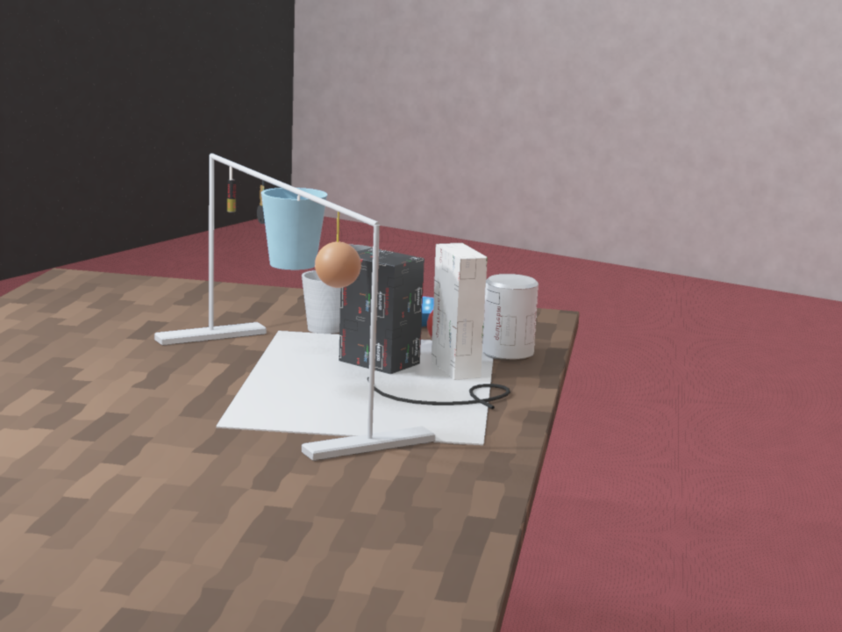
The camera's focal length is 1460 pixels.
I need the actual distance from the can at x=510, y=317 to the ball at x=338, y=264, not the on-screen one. 0.4 meters
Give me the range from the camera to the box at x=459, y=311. 1.9 meters
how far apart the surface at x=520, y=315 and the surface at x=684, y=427 1.9 meters
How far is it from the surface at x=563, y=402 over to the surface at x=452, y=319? 2.0 meters
